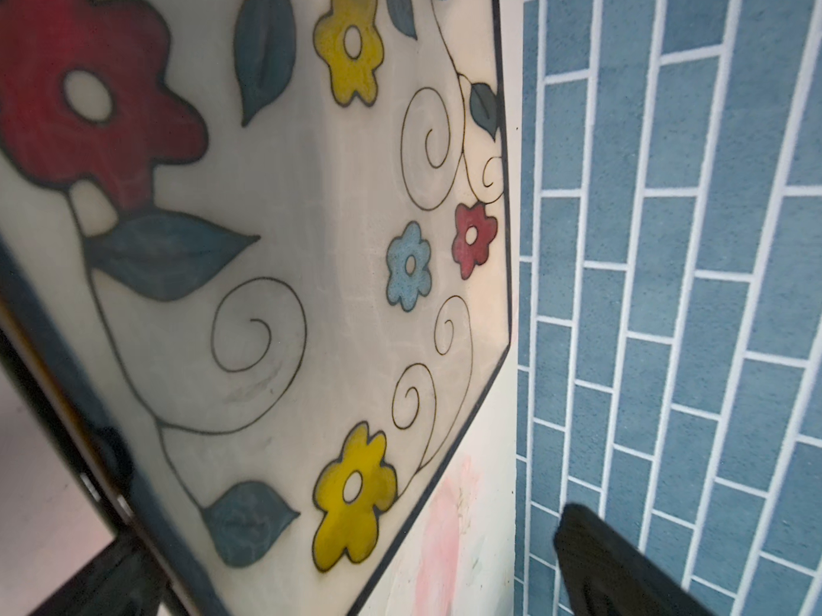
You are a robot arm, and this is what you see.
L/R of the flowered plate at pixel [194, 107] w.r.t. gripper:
Left.
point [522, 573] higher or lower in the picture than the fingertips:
Lower.
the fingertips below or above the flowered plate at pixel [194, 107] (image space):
Below.
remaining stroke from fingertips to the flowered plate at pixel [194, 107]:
54 millimeters.
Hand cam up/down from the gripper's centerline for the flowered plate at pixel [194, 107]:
Up.
